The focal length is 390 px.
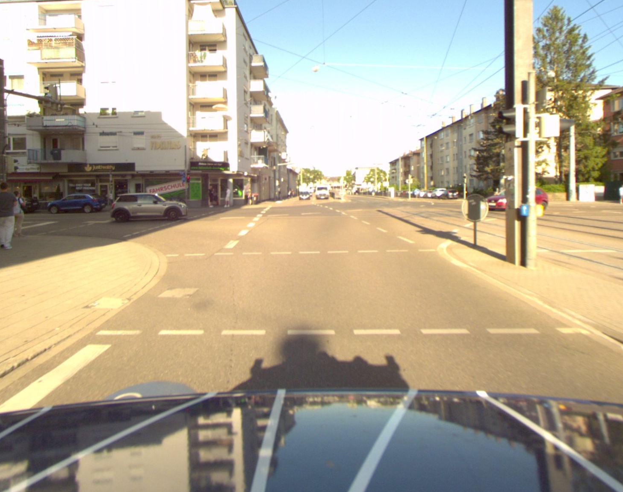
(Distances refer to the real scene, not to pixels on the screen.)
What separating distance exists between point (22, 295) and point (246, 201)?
108 feet

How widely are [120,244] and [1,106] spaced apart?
7.22 meters

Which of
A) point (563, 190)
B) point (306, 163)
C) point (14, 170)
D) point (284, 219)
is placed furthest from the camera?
point (306, 163)

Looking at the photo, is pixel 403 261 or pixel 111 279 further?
pixel 403 261

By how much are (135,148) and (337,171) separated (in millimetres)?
29172

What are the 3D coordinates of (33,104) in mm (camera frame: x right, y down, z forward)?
(-24460, -12261, 30885)

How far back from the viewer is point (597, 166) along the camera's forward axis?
40.0 meters

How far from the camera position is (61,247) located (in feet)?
37.2

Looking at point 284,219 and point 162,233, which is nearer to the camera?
point 162,233

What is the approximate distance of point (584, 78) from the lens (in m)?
37.0

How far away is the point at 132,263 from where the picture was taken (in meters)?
9.13

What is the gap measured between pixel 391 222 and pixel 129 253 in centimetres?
1202

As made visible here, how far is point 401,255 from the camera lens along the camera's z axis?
9.57 metres

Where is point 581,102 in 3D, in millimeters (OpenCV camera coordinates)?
(25095, -13610, 37275)

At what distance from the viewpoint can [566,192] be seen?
40.8 meters

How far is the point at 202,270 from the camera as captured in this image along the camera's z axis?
8.20 meters

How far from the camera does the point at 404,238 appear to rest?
12829mm

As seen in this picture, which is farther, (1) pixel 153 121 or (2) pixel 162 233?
(1) pixel 153 121

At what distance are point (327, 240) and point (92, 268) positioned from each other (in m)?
6.90

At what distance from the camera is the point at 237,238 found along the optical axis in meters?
13.2

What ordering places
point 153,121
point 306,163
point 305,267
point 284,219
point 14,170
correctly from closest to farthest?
point 305,267 < point 14,170 < point 284,219 < point 153,121 < point 306,163

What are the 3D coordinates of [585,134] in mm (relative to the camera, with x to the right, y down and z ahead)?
(27288, -11450, 40382)

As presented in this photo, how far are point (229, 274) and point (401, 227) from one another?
33.5 ft
